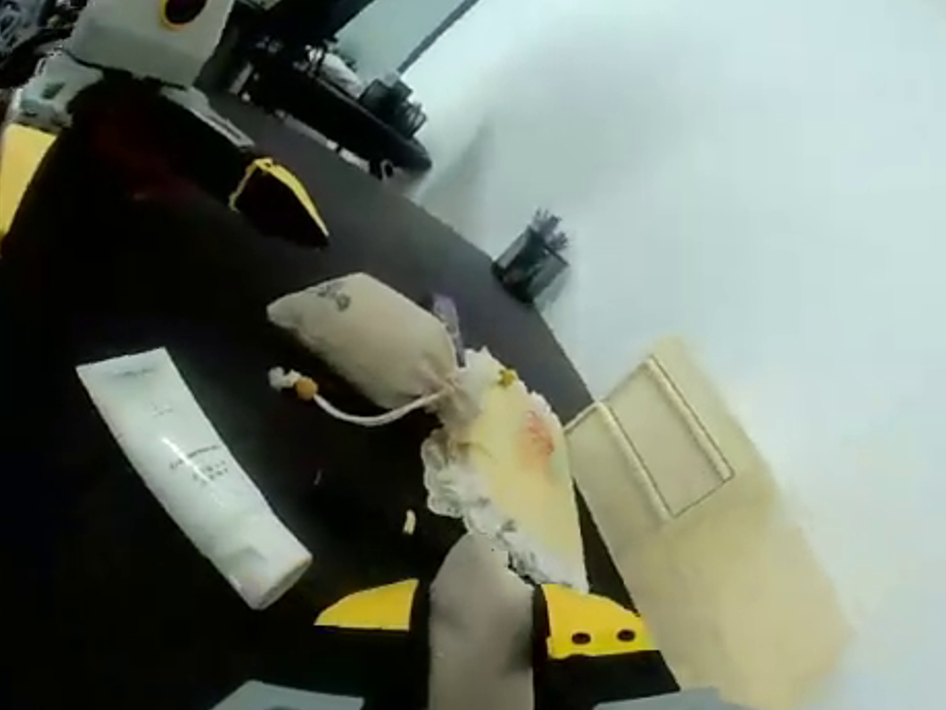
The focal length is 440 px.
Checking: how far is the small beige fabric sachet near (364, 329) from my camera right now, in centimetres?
I'd estimate 22.3 cm.
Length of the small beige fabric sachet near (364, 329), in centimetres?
Looks like 8.9 cm.
